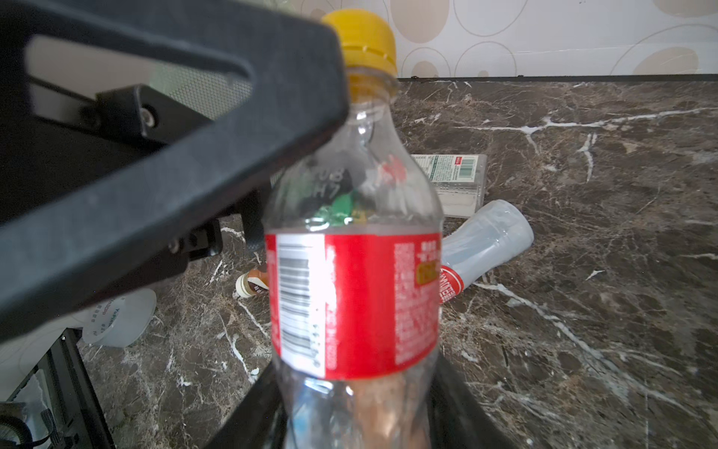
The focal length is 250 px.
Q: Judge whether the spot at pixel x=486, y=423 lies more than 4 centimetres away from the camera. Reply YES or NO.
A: YES.
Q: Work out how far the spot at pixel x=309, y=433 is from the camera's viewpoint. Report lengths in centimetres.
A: It's roughly 6.5 centimetres from the lens.
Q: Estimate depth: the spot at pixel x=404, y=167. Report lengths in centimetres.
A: Maybe 7.4 centimetres.
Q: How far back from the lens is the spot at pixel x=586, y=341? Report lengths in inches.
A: I'd say 8.7 inches.
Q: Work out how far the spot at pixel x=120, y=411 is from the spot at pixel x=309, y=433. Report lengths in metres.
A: roughly 0.497 metres
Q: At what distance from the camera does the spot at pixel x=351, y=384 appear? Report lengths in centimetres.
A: Maybe 6.0 centimetres.
